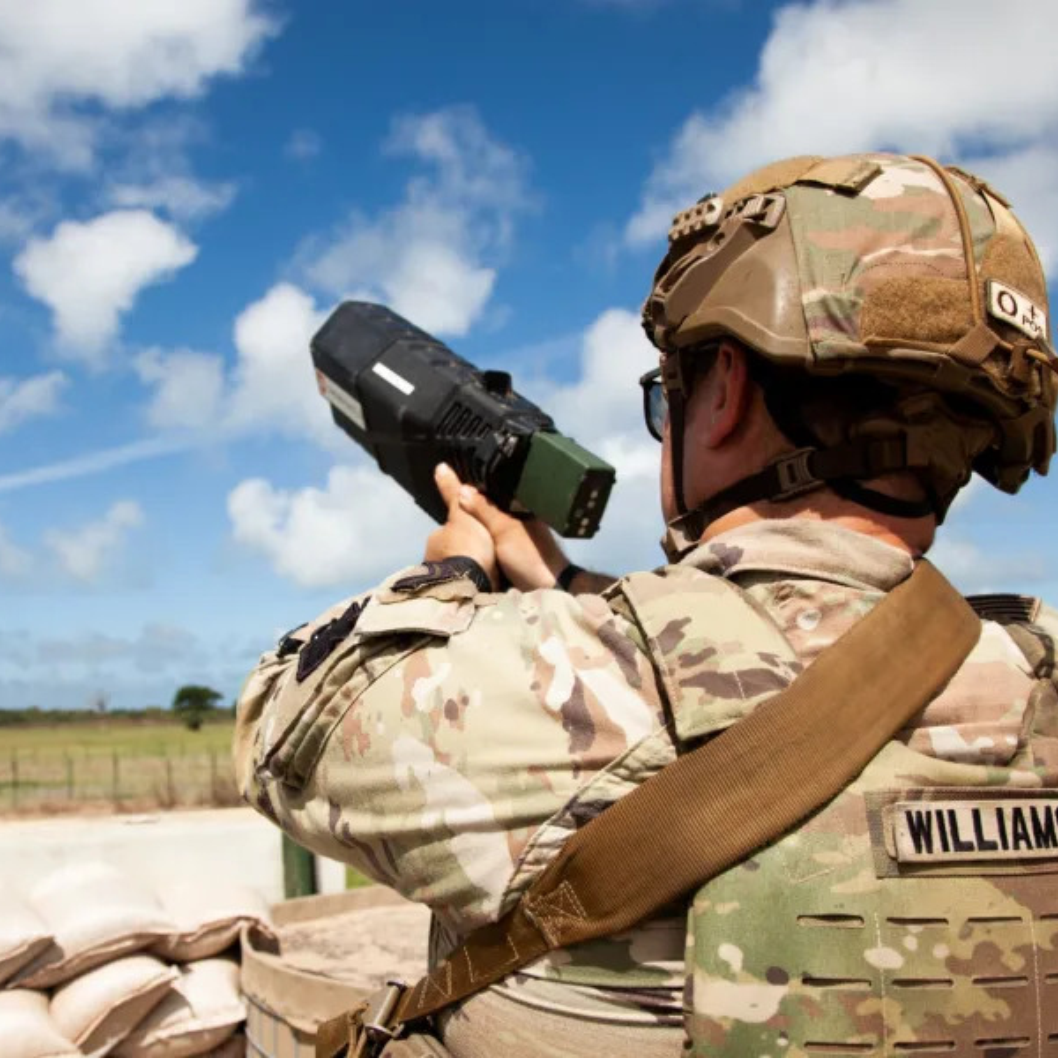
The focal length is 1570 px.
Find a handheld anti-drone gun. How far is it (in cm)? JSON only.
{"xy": [452, 422], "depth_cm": 145.1}
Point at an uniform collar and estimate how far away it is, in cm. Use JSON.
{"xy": [803, 554], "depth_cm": 102.4}
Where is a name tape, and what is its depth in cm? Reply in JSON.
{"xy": [1000, 829], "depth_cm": 95.4}
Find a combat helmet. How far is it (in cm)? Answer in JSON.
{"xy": [864, 327], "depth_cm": 101.5}
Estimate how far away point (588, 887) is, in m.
0.95
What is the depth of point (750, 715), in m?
0.94
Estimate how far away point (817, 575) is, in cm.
102.1
